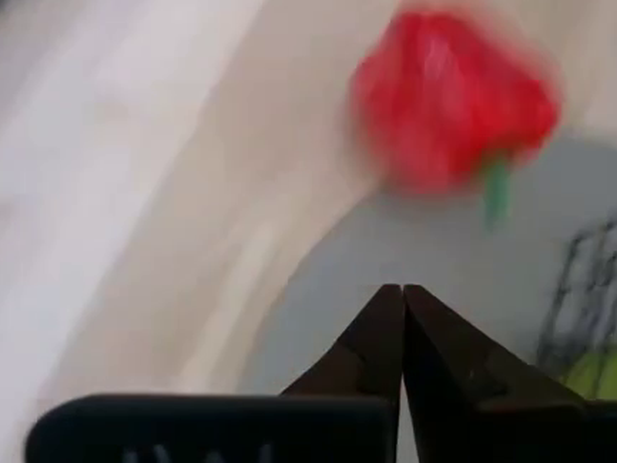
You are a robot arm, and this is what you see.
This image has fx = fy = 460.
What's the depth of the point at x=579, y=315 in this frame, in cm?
26.6 centimetres
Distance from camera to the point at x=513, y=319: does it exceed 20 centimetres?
yes
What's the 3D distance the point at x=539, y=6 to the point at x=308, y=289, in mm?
251 millimetres
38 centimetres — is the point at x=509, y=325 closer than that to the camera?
yes
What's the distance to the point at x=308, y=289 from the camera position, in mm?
250 millimetres
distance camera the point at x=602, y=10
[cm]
30.7 centimetres
